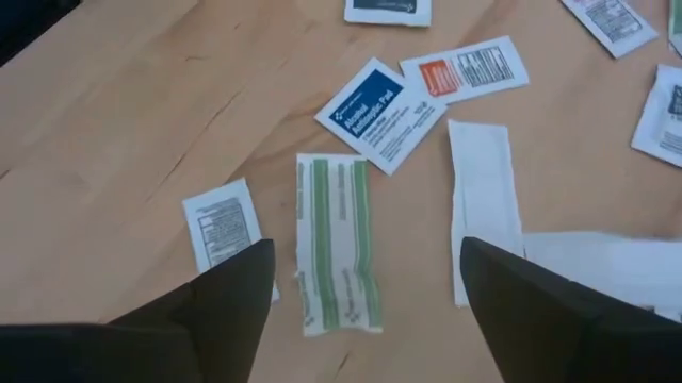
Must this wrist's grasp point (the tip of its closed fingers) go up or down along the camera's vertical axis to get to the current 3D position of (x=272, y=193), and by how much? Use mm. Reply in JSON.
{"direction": "up", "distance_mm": 19}

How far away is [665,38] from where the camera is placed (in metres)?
0.190

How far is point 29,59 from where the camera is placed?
0.639ft

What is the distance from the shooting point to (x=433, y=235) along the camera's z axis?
0.531 feet

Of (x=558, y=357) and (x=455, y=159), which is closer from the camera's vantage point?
(x=558, y=357)

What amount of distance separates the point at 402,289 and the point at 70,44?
0.228 meters

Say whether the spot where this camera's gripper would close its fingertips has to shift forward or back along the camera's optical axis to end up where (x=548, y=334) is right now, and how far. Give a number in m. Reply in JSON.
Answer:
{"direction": "back", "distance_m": 0.041}

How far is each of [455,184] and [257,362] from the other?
0.399 feet

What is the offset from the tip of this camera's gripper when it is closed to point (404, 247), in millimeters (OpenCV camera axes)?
(20, 7, 51)

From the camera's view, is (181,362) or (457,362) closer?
(181,362)

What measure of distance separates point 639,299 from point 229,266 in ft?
0.574

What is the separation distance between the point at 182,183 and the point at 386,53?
128mm

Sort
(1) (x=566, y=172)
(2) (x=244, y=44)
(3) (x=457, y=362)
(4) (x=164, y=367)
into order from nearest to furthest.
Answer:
1. (4) (x=164, y=367)
2. (3) (x=457, y=362)
3. (1) (x=566, y=172)
4. (2) (x=244, y=44)

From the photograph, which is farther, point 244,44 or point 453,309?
point 244,44

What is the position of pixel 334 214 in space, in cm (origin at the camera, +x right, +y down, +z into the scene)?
(-0.2, 1.0, 16.5)

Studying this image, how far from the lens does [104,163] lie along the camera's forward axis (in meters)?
0.175

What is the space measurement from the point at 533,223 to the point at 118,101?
22.2 centimetres

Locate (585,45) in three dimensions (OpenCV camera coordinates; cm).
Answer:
(13.8, -8.3, 19.0)

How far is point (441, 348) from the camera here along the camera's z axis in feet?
0.486

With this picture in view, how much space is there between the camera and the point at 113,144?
0.178m

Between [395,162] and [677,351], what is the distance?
0.133 metres

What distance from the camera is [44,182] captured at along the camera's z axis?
0.173 meters

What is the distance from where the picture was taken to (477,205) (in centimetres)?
16.5

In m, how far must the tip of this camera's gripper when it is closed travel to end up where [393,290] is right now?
0.055

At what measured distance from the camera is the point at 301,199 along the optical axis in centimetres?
16.7

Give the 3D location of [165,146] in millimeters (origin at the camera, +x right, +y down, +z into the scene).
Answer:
(-89, -24, 177)

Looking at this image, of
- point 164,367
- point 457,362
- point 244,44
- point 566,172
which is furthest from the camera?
point 244,44
